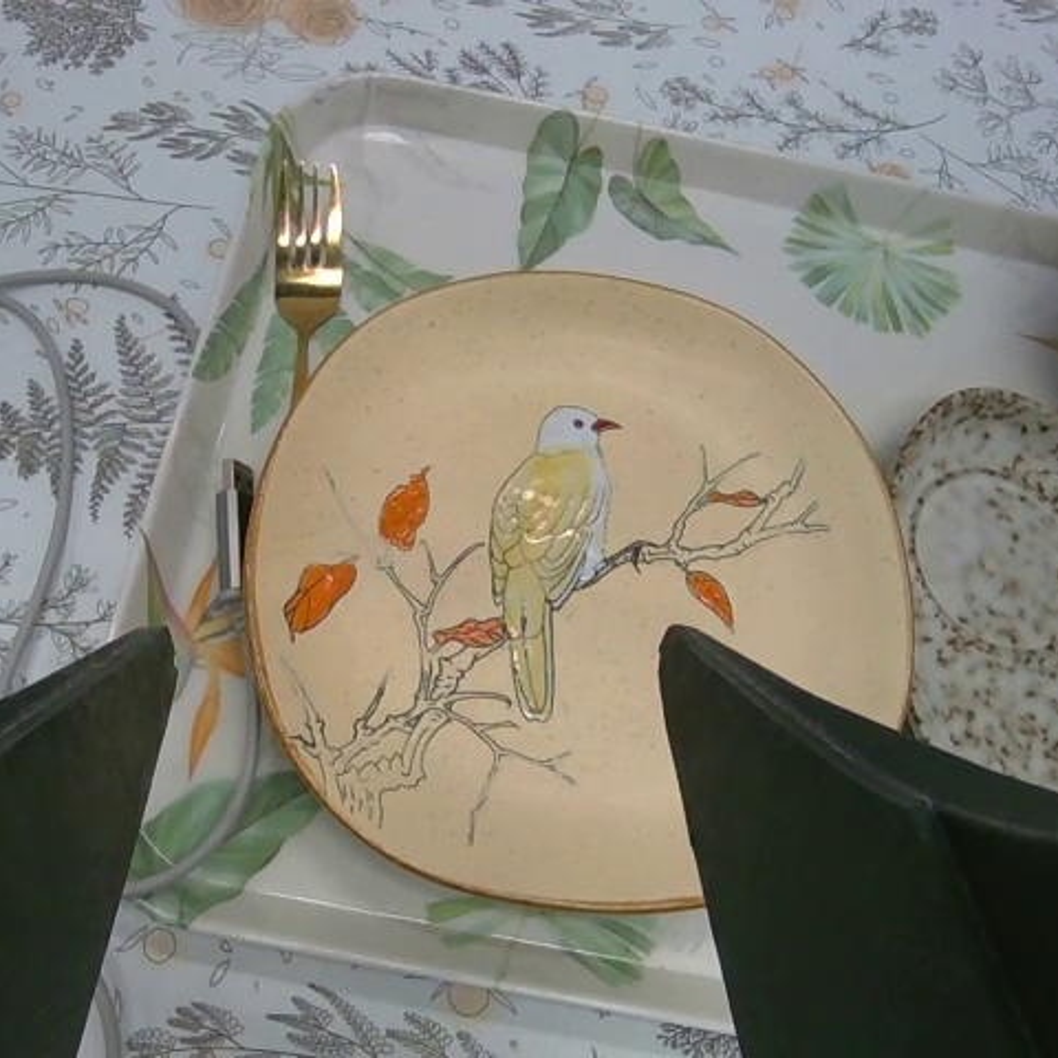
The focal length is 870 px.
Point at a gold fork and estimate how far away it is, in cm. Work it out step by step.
Pixel: (305, 225)
Edges: (276, 284), (342, 284)
Apparent span = 342 - 276 = 66 px
Real span: about 2.4 cm
Depth = focal length * real span / apparent span = 870 * 2.4 / 66 = 31.6 cm
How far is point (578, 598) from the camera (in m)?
0.27
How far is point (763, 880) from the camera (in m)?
0.10
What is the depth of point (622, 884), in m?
0.23
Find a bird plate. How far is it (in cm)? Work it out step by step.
Pixel: (541, 468)
Edges: (247, 592), (907, 592)
Apparent span = 907 - 247 = 660 px
Real span: about 19.8 cm
Depth = focal length * real span / apparent span = 870 * 19.8 / 660 = 26.1 cm
